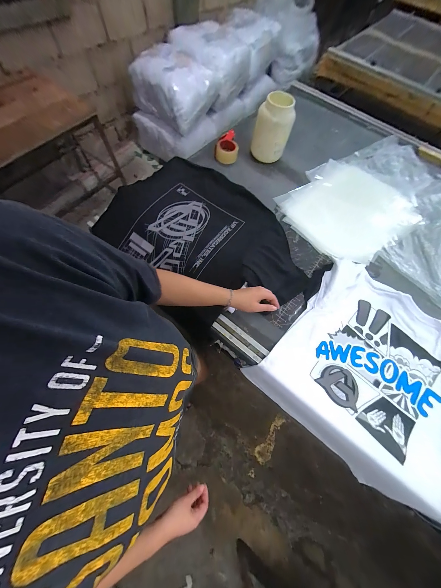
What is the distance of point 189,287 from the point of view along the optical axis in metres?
0.448

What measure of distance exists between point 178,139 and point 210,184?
143.8 cm

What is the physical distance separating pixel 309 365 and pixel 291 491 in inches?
43.73

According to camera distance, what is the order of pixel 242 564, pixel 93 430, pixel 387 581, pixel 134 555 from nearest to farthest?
pixel 93 430
pixel 134 555
pixel 242 564
pixel 387 581

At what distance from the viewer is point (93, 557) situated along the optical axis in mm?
181

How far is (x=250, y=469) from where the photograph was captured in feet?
3.848

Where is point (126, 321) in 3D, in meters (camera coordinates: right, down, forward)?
(-0.111, 0.032, 0.225)

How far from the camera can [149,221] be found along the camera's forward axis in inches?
26.23

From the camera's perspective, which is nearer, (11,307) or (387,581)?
(11,307)

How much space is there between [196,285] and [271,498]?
1455mm

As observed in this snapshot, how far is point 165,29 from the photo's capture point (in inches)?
52.99

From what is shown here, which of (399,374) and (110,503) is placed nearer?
(110,503)

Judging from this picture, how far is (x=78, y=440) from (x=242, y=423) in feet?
4.388

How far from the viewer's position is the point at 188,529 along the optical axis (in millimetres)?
419

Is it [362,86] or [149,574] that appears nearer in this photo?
[149,574]

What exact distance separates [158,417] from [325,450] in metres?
1.440

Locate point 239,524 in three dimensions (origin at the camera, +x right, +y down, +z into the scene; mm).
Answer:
(108, 1329, 1095)

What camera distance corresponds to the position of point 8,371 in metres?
0.136

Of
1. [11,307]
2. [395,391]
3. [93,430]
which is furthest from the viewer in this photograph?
[395,391]

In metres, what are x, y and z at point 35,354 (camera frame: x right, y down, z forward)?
(-0.144, 0.047, 0.148)

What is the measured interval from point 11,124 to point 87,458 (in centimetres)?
160.6

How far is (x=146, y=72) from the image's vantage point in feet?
4.411

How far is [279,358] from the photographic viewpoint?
1.960ft
